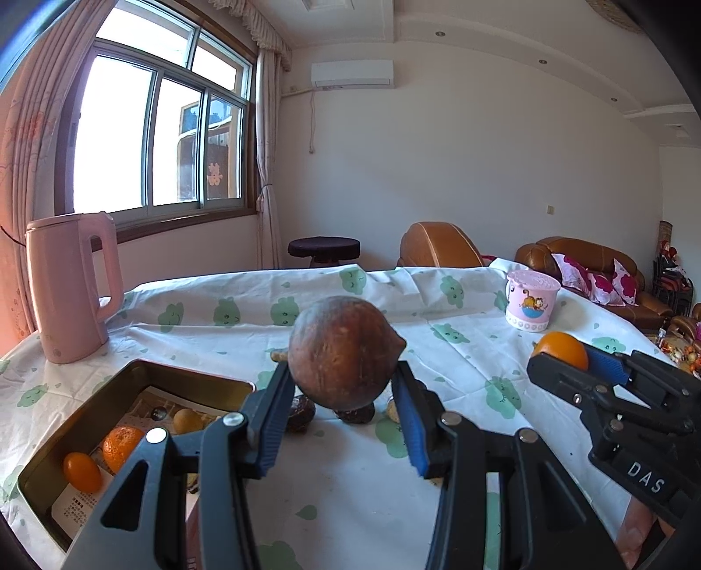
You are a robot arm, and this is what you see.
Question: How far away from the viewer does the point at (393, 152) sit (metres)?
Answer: Estimated at 2.2 m.

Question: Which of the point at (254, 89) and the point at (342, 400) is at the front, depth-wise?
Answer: I'd say the point at (342, 400).

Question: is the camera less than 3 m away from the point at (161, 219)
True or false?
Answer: true

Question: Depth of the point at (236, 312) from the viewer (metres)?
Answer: Looks like 0.4 m.

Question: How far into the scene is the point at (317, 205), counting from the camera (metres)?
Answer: The camera is 2.5 m from the point at (317, 205).

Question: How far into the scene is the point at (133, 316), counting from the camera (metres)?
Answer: The depth is 0.4 m.

